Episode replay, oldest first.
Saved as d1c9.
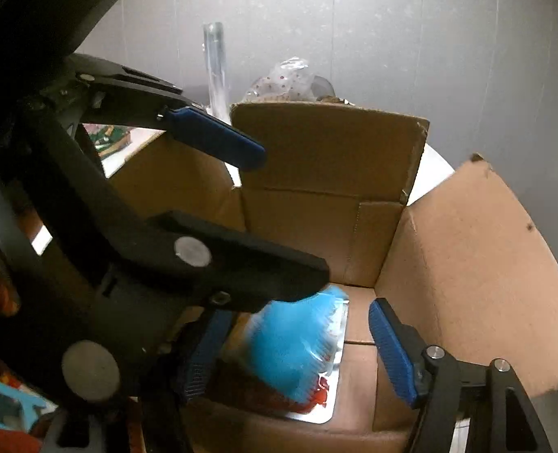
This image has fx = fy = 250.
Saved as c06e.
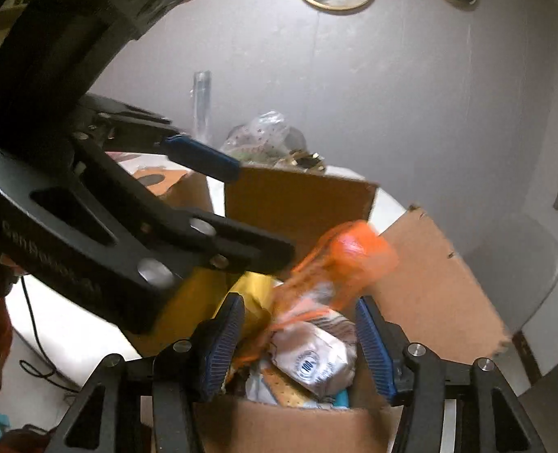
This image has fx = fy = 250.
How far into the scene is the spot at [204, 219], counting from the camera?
It's roughly 0.091 metres from the lens.

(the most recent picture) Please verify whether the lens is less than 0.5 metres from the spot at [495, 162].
Nope.

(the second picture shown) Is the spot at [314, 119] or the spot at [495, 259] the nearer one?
That would be the spot at [495, 259].

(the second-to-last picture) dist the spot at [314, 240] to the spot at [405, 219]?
My estimate is 0.080 metres.

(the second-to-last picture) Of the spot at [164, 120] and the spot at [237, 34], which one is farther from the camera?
The spot at [237, 34] is farther.

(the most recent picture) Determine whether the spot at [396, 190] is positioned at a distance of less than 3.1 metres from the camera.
Yep.

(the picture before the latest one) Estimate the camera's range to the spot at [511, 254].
About 0.079 metres from the camera.

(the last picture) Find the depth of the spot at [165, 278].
The depth is 0.063 metres.

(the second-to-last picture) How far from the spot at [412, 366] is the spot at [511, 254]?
Estimated: 0.075 metres.

